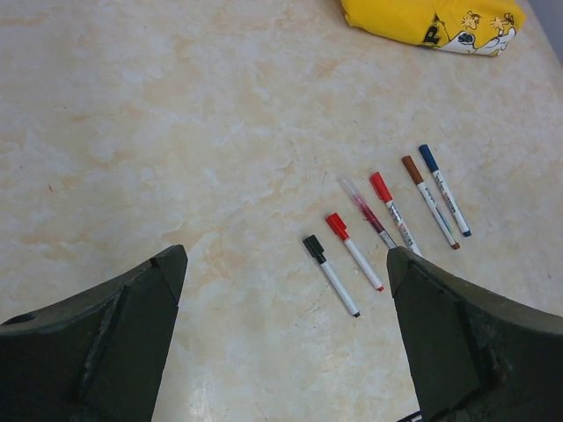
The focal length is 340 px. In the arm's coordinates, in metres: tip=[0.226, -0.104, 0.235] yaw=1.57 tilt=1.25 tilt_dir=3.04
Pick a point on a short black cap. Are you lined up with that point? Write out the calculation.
Short black cap: at (311, 242)
Where the gripper would land if it went straight down: (229, 306)
Gap right in the picture: about 0.087 m
Gap up in the picture: about 0.072 m
Picture right, in the arm's axes = (cos(yaw), sin(yaw)) = (cos(1.57), sin(1.57)) = (0.001, 1.000)
Picture up, in the arm's axes = (-sin(yaw), cos(yaw)) = (-1.000, 0.001)
Move = gap right * picture right + gap up * picture up = 0.087 * (0.001, 1.000) + 0.072 * (-1.000, 0.001) = (-0.072, 0.087) m
Goal = tip + move = (0.226, -0.104) + (-0.072, 0.087) = (0.154, -0.017) m
Length of the move = sqrt((-0.072)^2 + 0.087^2) = 0.113 m
Lined up (within 0.02 m)? 0.113 >= 0.02, so no
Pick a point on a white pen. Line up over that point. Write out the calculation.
White pen: at (335, 221)
Where the gripper would land if it went straight down: (229, 306)
Gap right in the picture: about 0.116 m
Gap up in the picture: about 0.097 m
Picture right, in the arm's axes = (cos(yaw), sin(yaw)) = (cos(1.57), sin(1.57)) = (0.001, 1.000)
Picture up, in the arm's axes = (-sin(yaw), cos(yaw)) = (-1.000, 0.001)
Move = gap right * picture right + gap up * picture up = 0.116 * (0.001, 1.000) + 0.097 * (-1.000, 0.001) = (-0.097, 0.116) m
Goal = tip + move = (0.226, -0.104) + (-0.097, 0.116) = (0.129, 0.012) m
Length of the move = sqrt((-0.097)^2 + 0.116^2) = 0.151 m
Lined up before the move (within 0.02 m)? 0.151 >= 0.02, so no
